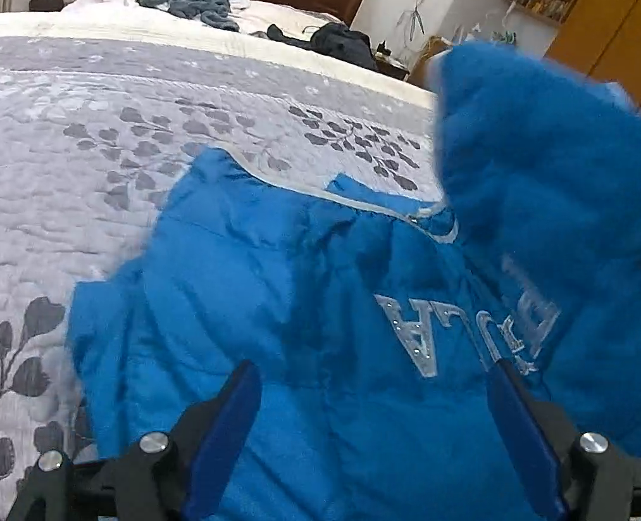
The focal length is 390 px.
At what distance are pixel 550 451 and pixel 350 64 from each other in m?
0.79

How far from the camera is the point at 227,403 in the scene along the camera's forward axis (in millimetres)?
85

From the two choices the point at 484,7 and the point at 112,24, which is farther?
the point at 484,7

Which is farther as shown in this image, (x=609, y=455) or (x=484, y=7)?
(x=484, y=7)

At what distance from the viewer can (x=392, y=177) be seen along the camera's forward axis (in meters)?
0.40

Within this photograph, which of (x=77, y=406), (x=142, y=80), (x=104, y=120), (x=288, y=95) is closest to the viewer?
(x=77, y=406)

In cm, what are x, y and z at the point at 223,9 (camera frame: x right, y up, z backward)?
(-56.4, 133.4, -171.6)

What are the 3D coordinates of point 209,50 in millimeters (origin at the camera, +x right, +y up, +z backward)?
(-176, 311, -504)

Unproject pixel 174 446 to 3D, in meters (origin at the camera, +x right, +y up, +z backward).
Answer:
(-0.029, -0.035, -0.065)

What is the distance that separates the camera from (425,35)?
8.865 ft

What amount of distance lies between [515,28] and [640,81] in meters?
1.73

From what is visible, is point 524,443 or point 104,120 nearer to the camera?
point 524,443

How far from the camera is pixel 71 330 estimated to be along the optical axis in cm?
13.6

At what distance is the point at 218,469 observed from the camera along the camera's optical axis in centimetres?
7.2

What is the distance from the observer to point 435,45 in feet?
8.52

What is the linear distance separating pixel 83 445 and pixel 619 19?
229.3 cm

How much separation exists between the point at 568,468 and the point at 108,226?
10.00 inches

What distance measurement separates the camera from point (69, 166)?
9.54 inches

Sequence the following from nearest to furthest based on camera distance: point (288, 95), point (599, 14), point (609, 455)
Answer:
point (609, 455), point (288, 95), point (599, 14)

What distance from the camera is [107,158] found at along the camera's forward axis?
10.41 inches

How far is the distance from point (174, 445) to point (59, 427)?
0.381ft

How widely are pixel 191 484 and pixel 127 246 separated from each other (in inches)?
7.43

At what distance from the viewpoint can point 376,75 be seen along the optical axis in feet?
2.36
